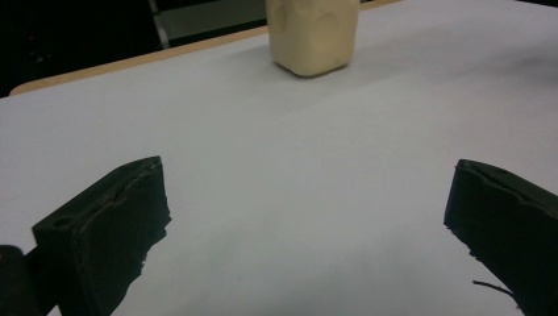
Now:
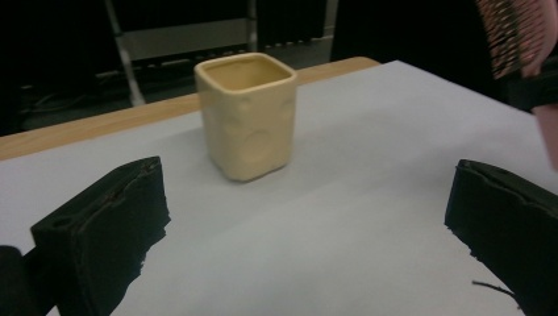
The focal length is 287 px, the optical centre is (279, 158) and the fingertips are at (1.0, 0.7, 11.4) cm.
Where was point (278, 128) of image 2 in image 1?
[344, 13]
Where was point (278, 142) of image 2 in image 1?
[343, 32]
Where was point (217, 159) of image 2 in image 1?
[282, 61]
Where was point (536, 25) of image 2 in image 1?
out of view
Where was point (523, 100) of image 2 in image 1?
out of view
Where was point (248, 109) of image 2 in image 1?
out of view
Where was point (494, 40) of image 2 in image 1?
out of view
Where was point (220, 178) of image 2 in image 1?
[285, 77]
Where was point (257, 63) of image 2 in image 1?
out of view
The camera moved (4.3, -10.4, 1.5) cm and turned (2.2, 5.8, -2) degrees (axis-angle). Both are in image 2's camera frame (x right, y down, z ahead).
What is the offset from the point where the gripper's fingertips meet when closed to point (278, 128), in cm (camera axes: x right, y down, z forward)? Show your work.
In image 1: (344, 13)
Lens distortion: small
Corrected for the turn = (344, 13) rotated by (-2.2, -5.8, 2) degrees = (318, 31)
Shift in y = 31 - 128 = -97 px
Pixels from centre = 31 - 158 = -127 px
Depth = (focal length · move down - pixels from centre · move ahead) / shift = (287 · (-10.4) - (-127) · 1.5) / (-97) = (-2984.8 - (-190.5)) / (-97) = -2794.3 / (-97) = 28.8 cm
Right of the camera = (x - centre x) · depth / focal length = (278 - 279) · 28.8 / 287 = -0.1 cm
Down from the camera = (y - centre y) · depth / focal length = (128 - 158) · 28.8 / 287 = -3.0 cm
Offset = (right, down, depth) - fingertips = (-0.1, -3.0, 28.8) - (1.0, 0.7, 11.4) = (-1.1, -3.7, 17.4) cm
Between the fingers? no
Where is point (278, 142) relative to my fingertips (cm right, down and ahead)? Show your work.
In image 1: (343, 32)
Lens distortion: small
Corrected for the turn = (343, 32) rotated by (-2.2, -5.8, 2) degrees = (316, 49)
Shift in y = 49 - 142 = -93 px
Pixels from centre = 49 - 158 = -109 px
Depth = (focal length · move down - pixels from centre · move ahead) / shift = (287 · (-10.4) - (-109) · 1.5) / (-93) = (-2984.8 - (-163.5)) / (-93) = -2821.3 / (-93) = 30.3 cm
Right of the camera = (x - centre x) · depth / focal length = (278 - 279) · 30.3 / 287 = -0.1 cm
Down from the camera = (y - centre y) · depth / focal length = (142 - 158) · 30.3 / 287 = -1.7 cm
Offset = (right, down, depth) - fingertips = (-0.1, -1.7, 30.3) - (1.0, 0.7, 11.4) = (-1.1, -2.4, 18.9) cm
Between the fingers? no
